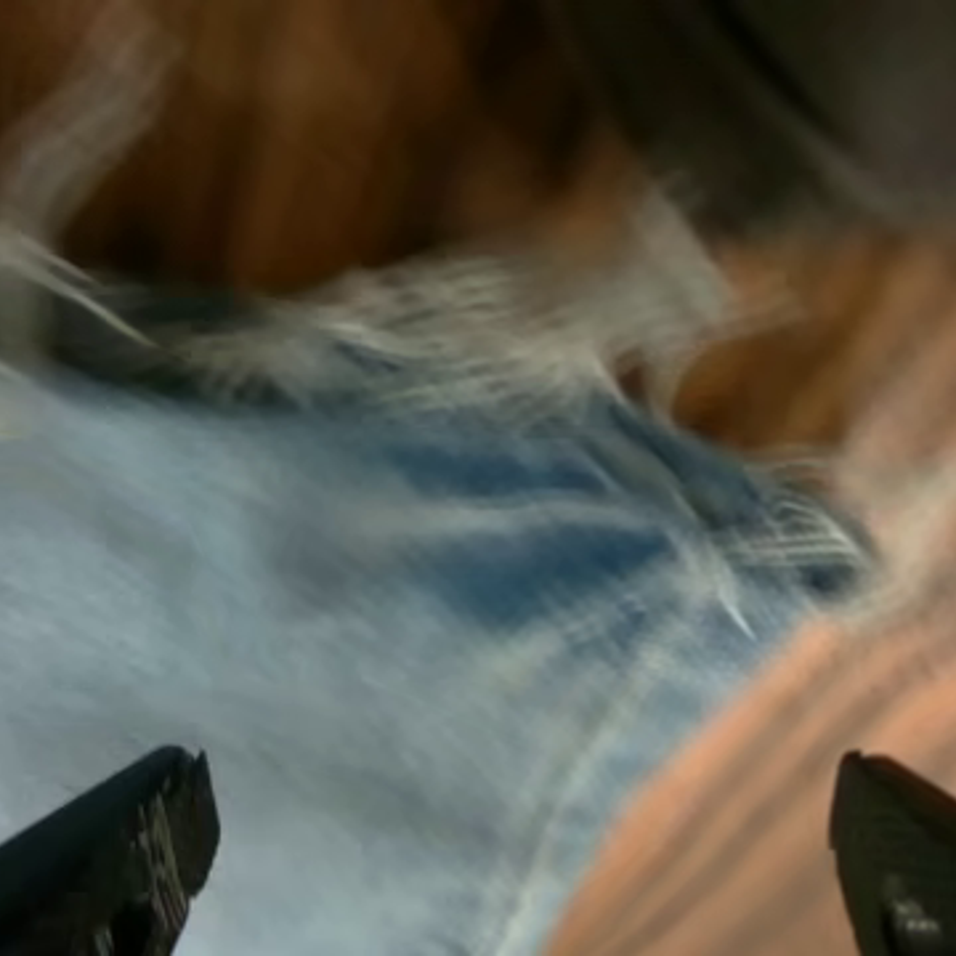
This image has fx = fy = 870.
[INFO] range to the blue cloth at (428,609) from gripper tips: 1.0 in
